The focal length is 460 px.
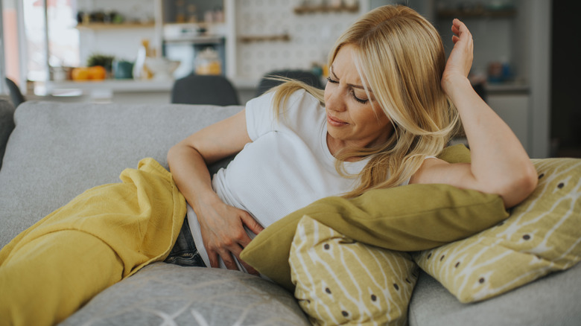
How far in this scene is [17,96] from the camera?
2.38m

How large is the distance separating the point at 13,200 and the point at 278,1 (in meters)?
5.52

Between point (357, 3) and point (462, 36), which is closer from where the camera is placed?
point (462, 36)

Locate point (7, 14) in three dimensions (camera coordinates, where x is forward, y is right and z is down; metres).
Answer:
(6.36, -3.93, -2.06)

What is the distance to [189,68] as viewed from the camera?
643 centimetres

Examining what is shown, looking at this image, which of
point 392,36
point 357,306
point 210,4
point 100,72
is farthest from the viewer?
point 210,4

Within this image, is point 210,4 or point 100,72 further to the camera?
point 210,4

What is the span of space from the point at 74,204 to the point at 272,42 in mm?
5646

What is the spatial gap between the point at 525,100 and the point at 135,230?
458 centimetres

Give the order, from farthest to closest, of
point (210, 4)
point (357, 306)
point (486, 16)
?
point (210, 4) > point (486, 16) > point (357, 306)

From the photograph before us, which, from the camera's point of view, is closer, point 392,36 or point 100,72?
point 392,36

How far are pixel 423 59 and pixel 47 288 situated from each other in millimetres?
917

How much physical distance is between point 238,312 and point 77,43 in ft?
23.6

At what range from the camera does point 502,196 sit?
86 centimetres

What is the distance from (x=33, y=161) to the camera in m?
1.40

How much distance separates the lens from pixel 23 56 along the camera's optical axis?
6.48 m

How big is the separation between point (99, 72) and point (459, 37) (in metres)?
3.51

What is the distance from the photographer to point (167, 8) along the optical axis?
246 inches

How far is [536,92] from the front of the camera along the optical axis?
4582mm

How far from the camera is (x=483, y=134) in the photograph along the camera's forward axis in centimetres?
93

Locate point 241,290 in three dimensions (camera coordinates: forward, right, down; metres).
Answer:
(0.84, -0.09, 0.24)

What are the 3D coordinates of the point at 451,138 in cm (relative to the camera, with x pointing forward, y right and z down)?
(130, 45, -7)

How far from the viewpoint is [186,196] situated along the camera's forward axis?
1.22 m
